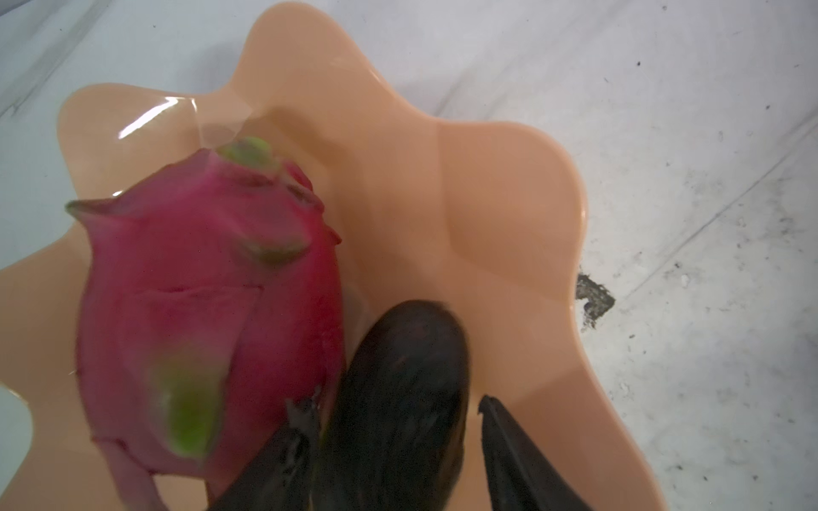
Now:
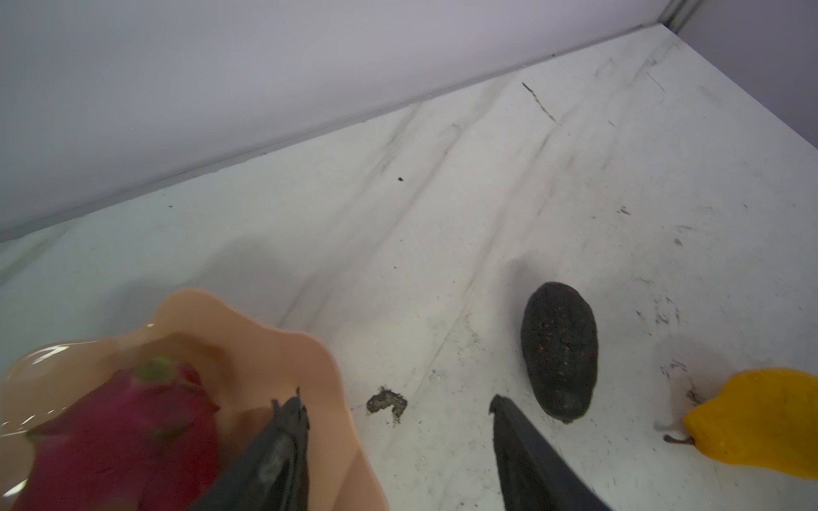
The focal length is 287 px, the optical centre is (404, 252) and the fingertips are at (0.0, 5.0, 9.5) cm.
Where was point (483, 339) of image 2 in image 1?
[805, 231]
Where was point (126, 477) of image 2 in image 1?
[211, 308]
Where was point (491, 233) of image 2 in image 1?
out of view
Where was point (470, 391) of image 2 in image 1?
[744, 315]
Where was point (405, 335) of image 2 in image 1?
[632, 195]
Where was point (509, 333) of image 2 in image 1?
out of view
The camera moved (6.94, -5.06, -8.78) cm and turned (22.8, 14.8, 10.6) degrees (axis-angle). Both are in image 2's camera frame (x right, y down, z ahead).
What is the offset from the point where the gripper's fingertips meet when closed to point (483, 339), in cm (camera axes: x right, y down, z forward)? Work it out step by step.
In image 1: (805, 231)
Lens distortion: small
Without the rotation = (805, 231) rotated by (-22.8, -14.8, -10.6) degrees = (645, 287)
Shift in x = 645 - 483 = 162 px
Pixels from centre = 645 - 404 = 241 px
Depth = (focal length * move right - pixels from centre * move ahead) / shift = (287 * 6.94 - 241 * (-8.78)) / 162 = (1991.78 - (-2115.98)) / 162 = 4107.76 / 162 = 25.4 cm
Right of the camera ~ 7.0 cm
Down from the camera ~ 7.2 cm
From the fingertips = (right, down, depth) - fingertips = (7.0, 7.2, 25.4) - (0.0, 5.0, 9.5) = (7.0, 2.2, 15.9) cm
Between the fingers? no
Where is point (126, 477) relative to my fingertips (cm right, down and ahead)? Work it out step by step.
In image 1: (211, 308)
Lens distortion: small
Without the rotation = (211, 308) rotated by (-22.8, -14.8, -10.6) degrees = (37, 556)
Shift in x = 37 - 126 = -89 px
Pixels from centre = 37 - 404 = -367 px
Depth = (focal length * move right - pixels from centre * move ahead) / shift = (287 * 6.94 - (-367) * (-8.78)) / (-89) = (1991.78 - 3222.26) / (-89) = -1230.48 / (-89) = 13.8 cm
Right of the camera ~ -13.4 cm
Down from the camera ~ 10.2 cm
From the fingertips = (right, down, depth) - fingertips = (-13.4, 10.2, 13.8) - (0.0, 5.0, 9.5) = (-13.4, 5.2, 4.3) cm
Between the fingers? no
